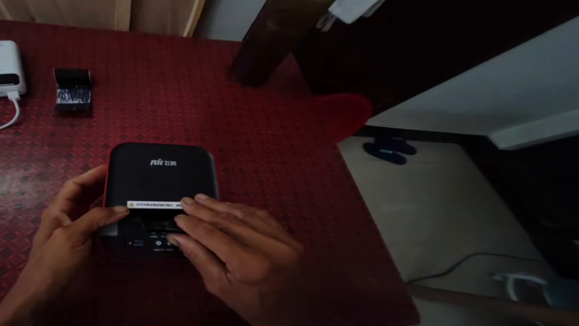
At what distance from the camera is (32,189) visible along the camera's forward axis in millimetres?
199

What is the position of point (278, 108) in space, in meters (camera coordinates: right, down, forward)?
(-0.021, -0.142, 0.532)

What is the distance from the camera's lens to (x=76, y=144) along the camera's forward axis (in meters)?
0.26

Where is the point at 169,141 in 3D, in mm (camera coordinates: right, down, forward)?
(-178, -49, 358)

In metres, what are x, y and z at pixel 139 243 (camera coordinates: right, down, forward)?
(-0.120, 0.097, 0.178)

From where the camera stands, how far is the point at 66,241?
0.12 meters

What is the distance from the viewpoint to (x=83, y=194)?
0.18 meters

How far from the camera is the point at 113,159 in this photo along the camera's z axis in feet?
0.65

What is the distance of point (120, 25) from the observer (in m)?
0.47

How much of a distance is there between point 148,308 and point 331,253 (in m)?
0.28

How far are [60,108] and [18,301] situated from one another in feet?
1.15

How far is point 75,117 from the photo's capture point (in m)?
0.28

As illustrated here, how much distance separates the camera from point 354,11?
0.76 meters

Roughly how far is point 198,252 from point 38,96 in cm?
40.8

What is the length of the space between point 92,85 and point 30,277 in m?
0.40

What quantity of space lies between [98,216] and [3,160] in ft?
0.76

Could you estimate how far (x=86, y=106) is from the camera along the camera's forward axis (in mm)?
283
